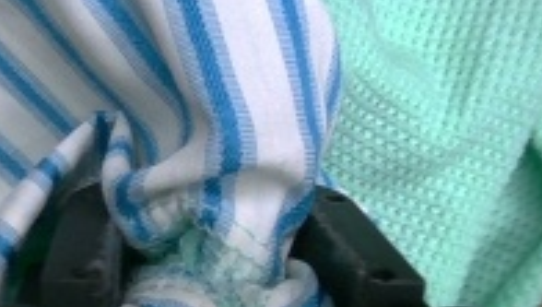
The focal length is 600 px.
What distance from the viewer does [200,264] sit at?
0.09 meters

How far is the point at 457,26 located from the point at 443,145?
0.070ft

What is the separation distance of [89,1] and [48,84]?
16mm

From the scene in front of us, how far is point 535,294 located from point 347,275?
5.0 centimetres

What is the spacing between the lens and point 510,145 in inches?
4.46

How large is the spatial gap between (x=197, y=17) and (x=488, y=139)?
0.06m

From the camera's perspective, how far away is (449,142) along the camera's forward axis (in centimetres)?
11.0

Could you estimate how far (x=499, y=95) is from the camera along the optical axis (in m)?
0.11

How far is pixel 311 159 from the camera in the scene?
0.288 ft

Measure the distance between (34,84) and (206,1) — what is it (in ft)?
0.10

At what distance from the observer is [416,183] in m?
0.11

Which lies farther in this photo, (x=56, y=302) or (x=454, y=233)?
(x=454, y=233)

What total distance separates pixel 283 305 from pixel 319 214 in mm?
17

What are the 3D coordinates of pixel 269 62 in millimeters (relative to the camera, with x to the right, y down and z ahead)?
(-1, -12, 85)

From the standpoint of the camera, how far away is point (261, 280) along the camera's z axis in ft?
0.28

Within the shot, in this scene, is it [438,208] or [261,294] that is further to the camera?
[438,208]

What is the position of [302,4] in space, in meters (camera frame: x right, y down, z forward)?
(0.004, -0.021, 0.088)

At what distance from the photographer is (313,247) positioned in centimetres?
9.1

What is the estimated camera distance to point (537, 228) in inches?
4.72

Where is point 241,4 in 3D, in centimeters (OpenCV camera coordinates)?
(-0.4, -2.0, 8.4)
